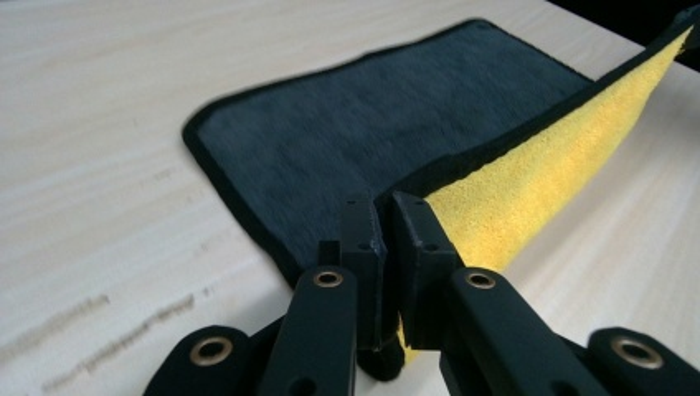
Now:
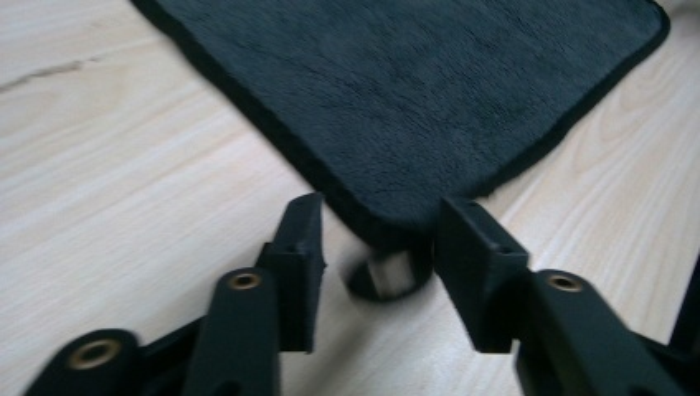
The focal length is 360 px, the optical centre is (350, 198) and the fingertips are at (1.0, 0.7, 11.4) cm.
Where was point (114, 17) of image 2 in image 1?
[218, 235]
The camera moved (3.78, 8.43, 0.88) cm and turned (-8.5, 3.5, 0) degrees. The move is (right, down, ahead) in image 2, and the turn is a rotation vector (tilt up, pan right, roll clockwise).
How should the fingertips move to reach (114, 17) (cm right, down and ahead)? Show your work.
In image 1: (218, 235)
Lens distortion: small
Corrected for the turn = (218, 235) rotated by (8.5, -3.5, 0) degrees = (193, 182)
Parallax in y = 182 - 17 = 165 px
Pixels from centre = 182 - 198 = -16 px
Depth = (focal length · move down - pixels from centre · move ahead) / parallax = (360 · 8.43 - (-16) · 0.88) / 165 = (3034.8 - (-14.08)) / 165 = 3048.88 / 165 = 18.5 cm
Right of the camera ≈ -12.3 cm
Down from the camera ≈ -9.5 cm
Offset = (right, down, depth) - fingertips = (-12.3, -9.5, 18.5) - (1.0, 0.7, 11.4) = (-13.3, -10.2, 7.1) cm
Between the fingers? no
